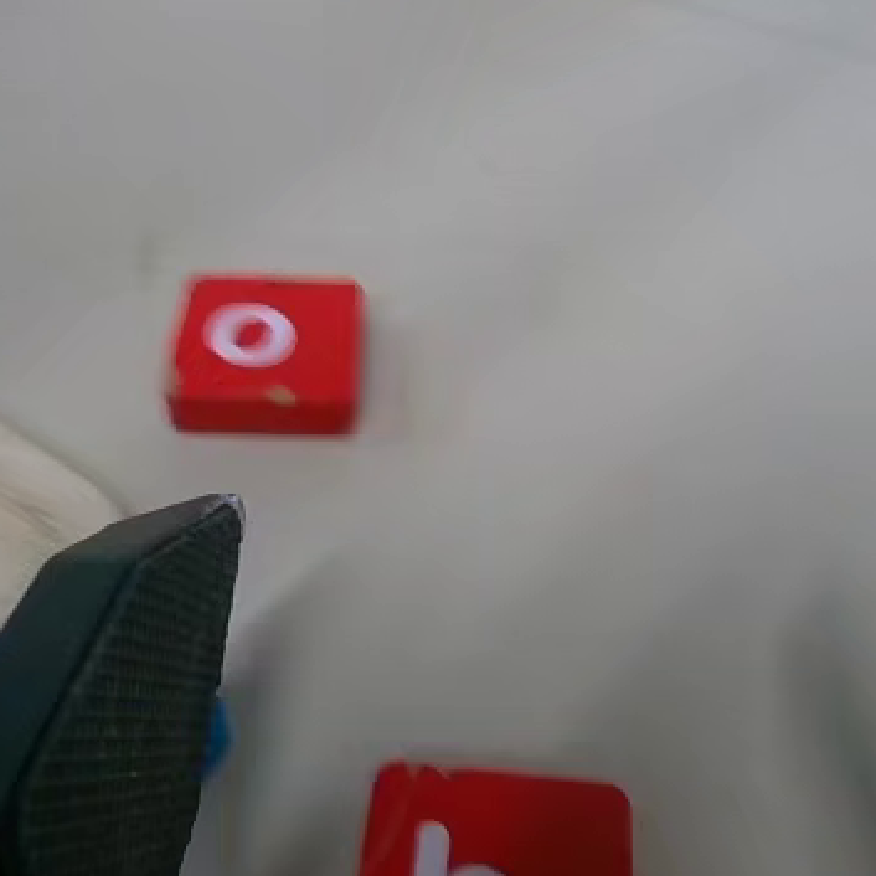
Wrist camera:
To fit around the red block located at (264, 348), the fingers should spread 3cm.
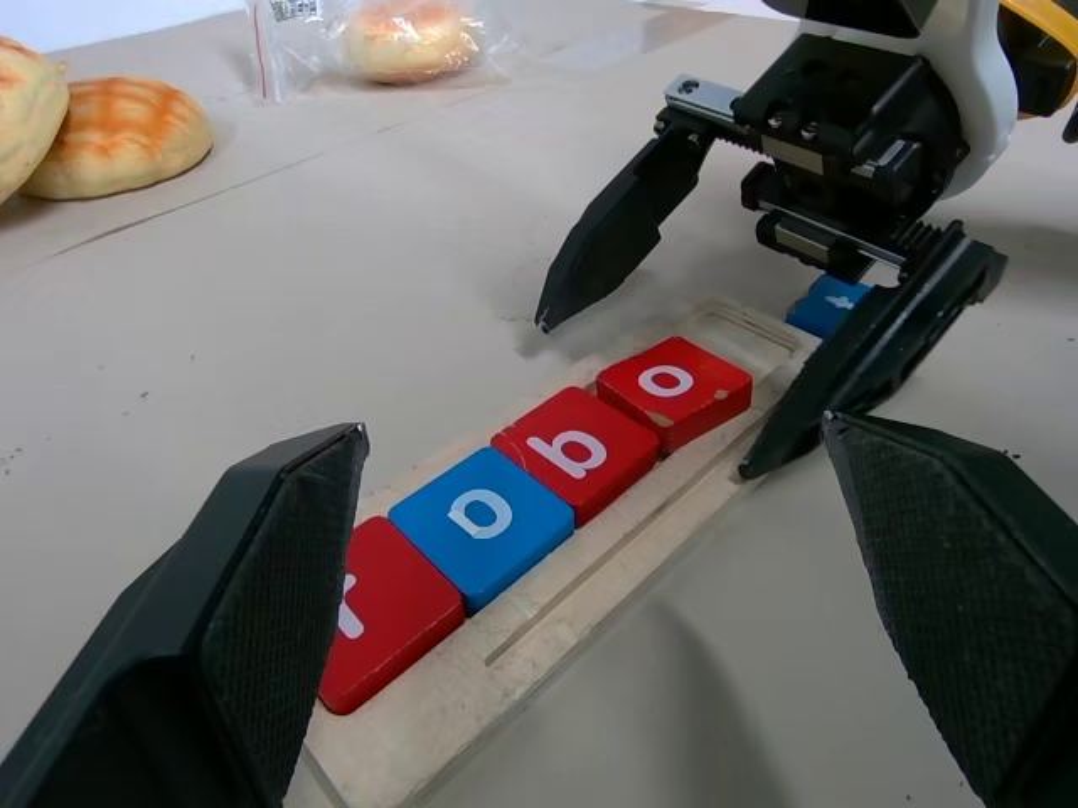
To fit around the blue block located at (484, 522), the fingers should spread 3cm.
